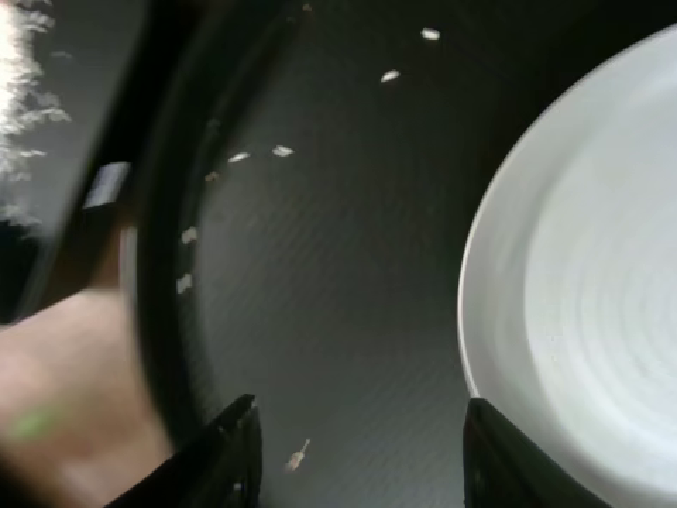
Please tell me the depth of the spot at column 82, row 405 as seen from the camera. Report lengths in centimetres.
The depth is 27.2 centimetres.
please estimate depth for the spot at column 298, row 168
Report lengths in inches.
It's roughly 7.8 inches from the lens.
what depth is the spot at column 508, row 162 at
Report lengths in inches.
About 6.0 inches from the camera.
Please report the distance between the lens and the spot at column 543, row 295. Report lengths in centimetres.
Looks like 17.1 centimetres.
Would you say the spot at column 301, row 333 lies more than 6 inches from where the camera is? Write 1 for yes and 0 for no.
1
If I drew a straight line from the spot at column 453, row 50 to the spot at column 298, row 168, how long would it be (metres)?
Just about 0.078 metres.
